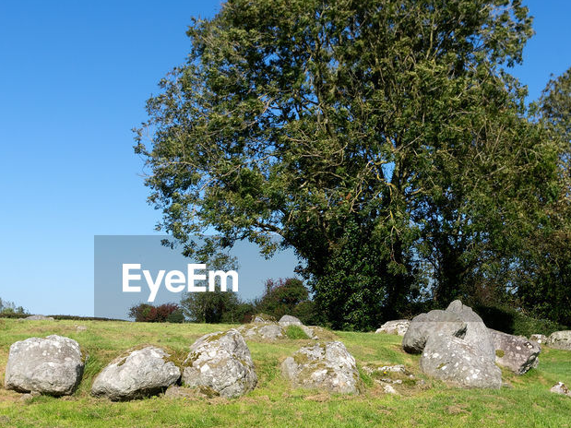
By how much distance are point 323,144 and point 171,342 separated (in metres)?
15.0

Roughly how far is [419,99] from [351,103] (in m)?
3.74

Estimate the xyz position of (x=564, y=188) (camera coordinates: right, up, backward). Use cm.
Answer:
(1821, 157, -4440)

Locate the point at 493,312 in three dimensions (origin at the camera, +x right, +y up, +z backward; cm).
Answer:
(1251, -595, -3996)

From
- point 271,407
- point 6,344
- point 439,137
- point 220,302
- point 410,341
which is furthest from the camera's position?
point 220,302

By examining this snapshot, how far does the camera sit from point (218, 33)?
38938 mm

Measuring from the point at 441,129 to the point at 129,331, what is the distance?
18.2 metres

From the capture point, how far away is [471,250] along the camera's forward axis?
38717 mm

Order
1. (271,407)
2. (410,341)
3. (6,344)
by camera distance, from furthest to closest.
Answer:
(410,341), (6,344), (271,407)

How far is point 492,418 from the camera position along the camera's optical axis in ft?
55.6

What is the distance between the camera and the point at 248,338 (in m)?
23.2

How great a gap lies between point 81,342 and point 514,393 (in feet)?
44.0

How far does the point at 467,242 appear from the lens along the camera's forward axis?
3876 cm

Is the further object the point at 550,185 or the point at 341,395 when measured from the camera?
the point at 550,185

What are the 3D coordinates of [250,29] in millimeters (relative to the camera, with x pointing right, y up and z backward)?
(-1883, 9703, -36395)

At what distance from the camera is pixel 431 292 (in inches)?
1555

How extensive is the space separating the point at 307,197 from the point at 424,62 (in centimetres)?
913

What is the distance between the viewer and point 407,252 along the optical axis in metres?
37.3

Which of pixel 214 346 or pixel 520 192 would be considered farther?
pixel 520 192

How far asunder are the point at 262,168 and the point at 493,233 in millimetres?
12785

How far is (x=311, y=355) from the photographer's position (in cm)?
1953

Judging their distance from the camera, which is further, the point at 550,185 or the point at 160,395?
the point at 550,185

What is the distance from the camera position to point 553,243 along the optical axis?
43.2 meters
